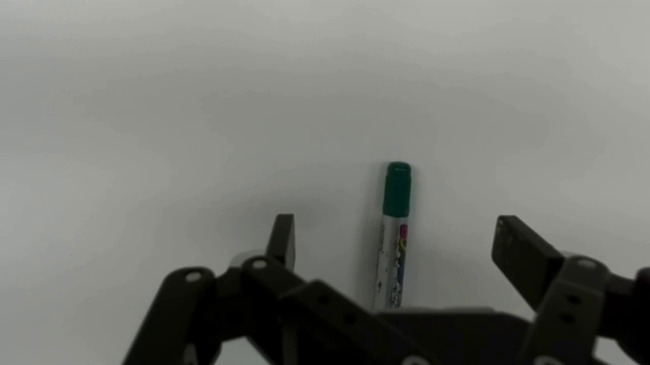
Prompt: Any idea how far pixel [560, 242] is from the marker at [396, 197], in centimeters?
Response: Somewhere around 12.5 centimeters.

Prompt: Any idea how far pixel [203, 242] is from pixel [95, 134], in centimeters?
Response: Somewhere around 9.7 centimeters.

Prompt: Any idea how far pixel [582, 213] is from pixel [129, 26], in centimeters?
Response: Somewhere around 31.5 centimeters.

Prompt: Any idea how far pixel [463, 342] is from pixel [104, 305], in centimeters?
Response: Somewhere around 26.5 centimeters.

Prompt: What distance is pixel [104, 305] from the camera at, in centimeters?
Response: About 26.4 centimeters.

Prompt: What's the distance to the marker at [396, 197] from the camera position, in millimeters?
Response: 235 millimeters from the camera.

